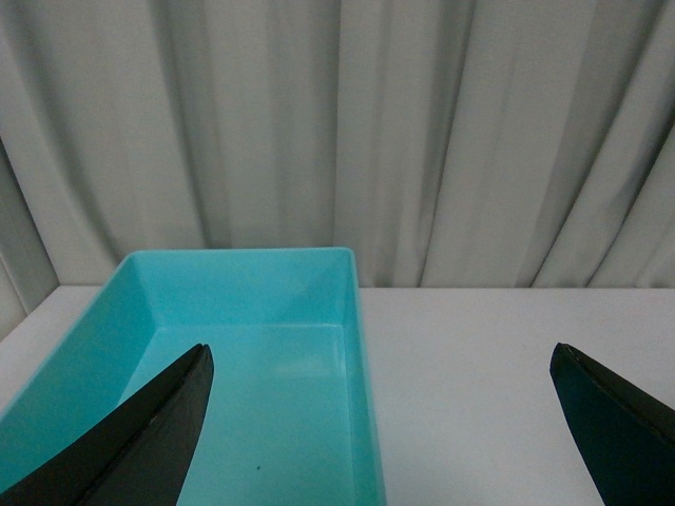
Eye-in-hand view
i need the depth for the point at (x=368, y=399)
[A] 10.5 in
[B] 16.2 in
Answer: A
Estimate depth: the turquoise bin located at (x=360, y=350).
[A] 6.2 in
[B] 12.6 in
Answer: B
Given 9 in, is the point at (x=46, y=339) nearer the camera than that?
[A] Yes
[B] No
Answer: B
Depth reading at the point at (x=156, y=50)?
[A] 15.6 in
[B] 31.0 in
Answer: A
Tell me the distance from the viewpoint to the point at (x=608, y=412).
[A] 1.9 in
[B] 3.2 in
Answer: B
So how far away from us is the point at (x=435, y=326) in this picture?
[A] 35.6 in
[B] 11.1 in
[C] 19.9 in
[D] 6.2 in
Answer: C
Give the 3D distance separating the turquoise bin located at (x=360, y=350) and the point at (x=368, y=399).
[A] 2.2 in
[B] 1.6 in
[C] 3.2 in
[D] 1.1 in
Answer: A
